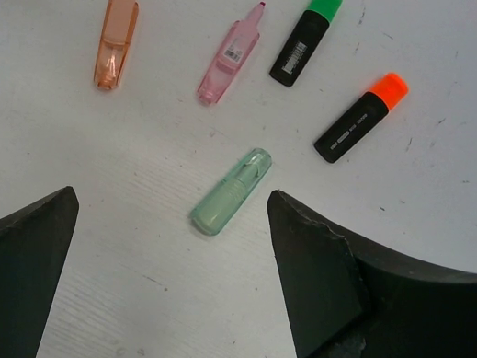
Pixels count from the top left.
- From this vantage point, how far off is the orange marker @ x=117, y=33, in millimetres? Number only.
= 306
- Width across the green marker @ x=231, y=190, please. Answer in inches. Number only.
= 1.0
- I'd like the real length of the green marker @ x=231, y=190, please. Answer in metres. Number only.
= 0.087
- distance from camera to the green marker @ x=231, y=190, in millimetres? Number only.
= 291
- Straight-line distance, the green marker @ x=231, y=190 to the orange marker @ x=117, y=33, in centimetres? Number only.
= 16.4
